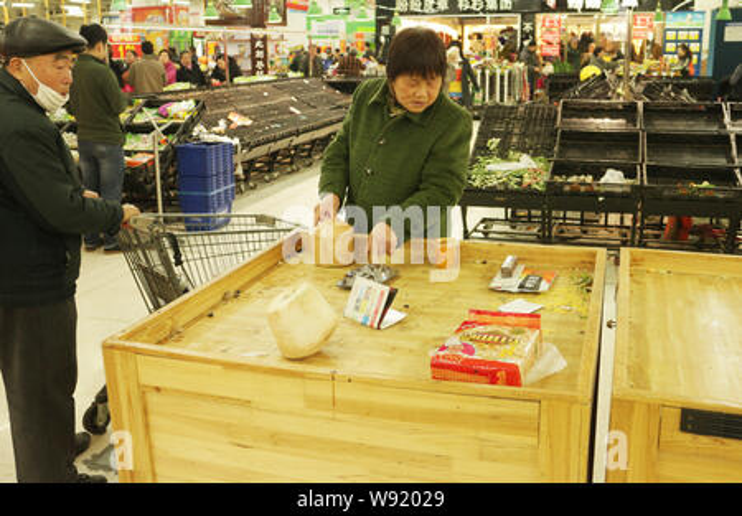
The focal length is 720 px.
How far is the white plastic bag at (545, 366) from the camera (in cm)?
173.7
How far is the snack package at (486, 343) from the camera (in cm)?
165.9
